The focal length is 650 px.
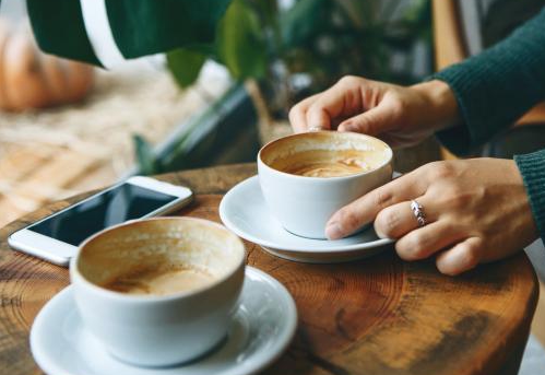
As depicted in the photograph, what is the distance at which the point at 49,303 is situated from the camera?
596 millimetres

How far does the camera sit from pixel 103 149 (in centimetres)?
204

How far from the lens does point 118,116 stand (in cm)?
226

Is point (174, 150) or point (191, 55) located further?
point (174, 150)

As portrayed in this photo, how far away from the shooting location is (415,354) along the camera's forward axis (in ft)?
1.79

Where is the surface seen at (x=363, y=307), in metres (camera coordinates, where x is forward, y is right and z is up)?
(0.62, 0.09, -0.11)

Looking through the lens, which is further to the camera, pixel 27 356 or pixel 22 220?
pixel 22 220

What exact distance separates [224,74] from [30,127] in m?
0.87

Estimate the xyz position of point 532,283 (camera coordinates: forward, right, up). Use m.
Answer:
(0.64, 0.26, -0.10)

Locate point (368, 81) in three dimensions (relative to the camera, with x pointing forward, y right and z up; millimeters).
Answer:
(900, 135, 149)

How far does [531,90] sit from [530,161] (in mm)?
387

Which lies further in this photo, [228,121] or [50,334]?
[228,121]

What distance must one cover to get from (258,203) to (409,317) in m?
0.25

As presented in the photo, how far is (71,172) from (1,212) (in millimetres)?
252

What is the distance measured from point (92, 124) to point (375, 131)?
1516mm

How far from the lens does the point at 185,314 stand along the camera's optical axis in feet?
1.58

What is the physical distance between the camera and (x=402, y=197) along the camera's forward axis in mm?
666

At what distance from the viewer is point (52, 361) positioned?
0.51 meters

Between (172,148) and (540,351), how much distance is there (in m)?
1.26

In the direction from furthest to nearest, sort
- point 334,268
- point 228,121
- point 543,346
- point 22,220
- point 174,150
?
1. point 228,121
2. point 174,150
3. point 543,346
4. point 22,220
5. point 334,268

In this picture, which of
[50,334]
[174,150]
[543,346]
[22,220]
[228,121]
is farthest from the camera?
[228,121]

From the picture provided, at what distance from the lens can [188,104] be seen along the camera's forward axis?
8.04 ft

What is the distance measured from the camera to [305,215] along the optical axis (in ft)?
2.21
